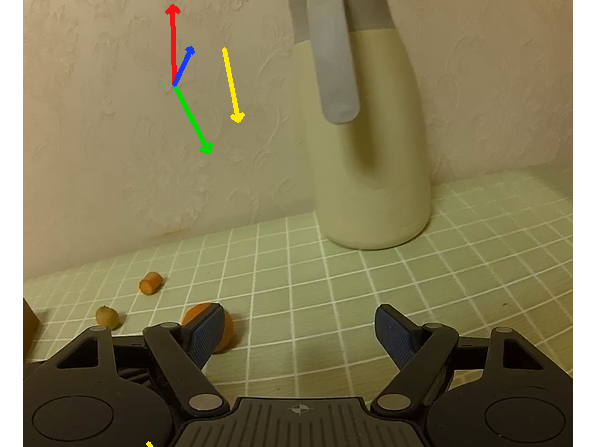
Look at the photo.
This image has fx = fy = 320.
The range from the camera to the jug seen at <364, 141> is 0.266 metres.
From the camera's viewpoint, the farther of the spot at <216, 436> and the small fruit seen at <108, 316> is the small fruit seen at <108, 316>.
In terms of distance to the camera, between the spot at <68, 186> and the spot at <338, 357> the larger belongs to the spot at <68, 186>.
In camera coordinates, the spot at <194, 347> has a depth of 0.098 metres.
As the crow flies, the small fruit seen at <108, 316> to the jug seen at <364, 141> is 0.309 metres.
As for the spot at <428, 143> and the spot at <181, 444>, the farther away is the spot at <428, 143>.
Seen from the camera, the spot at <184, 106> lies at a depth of 0.376 metres.
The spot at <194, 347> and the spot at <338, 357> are 0.152 metres apart.
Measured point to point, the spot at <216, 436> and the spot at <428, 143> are 0.444 metres apart.
